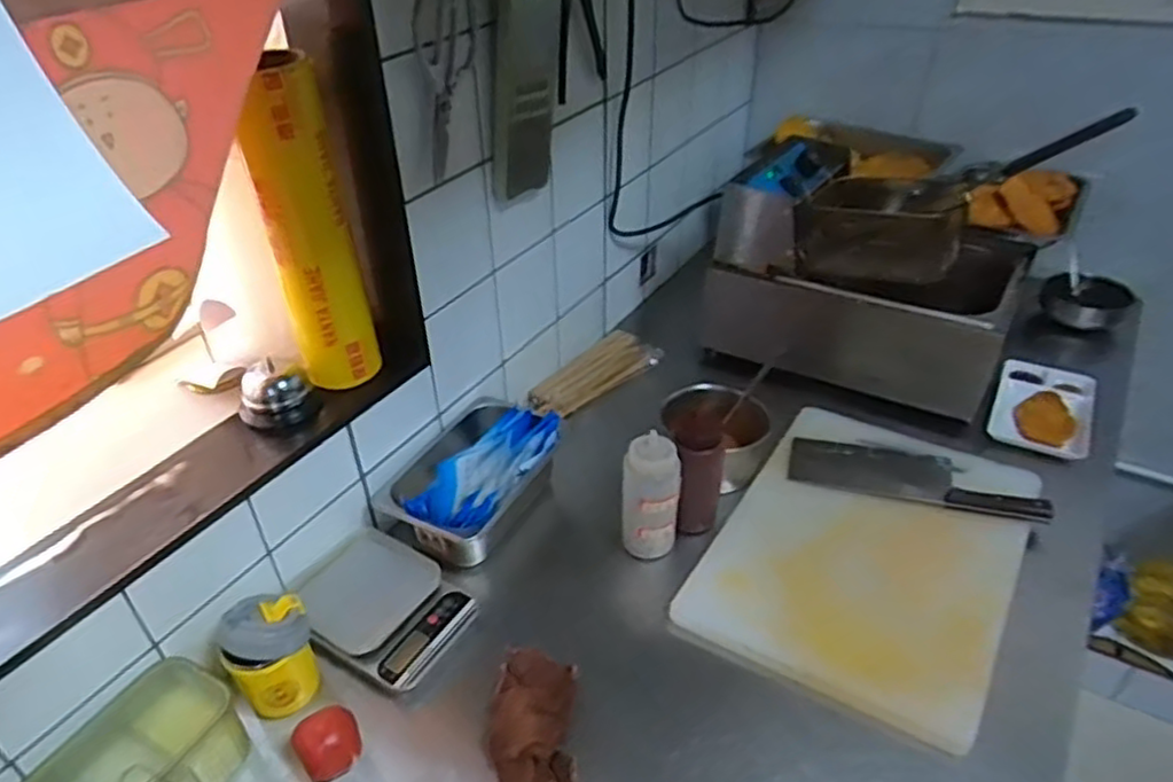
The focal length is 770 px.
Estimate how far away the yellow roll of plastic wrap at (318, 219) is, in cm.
87.1
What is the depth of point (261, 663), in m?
0.782
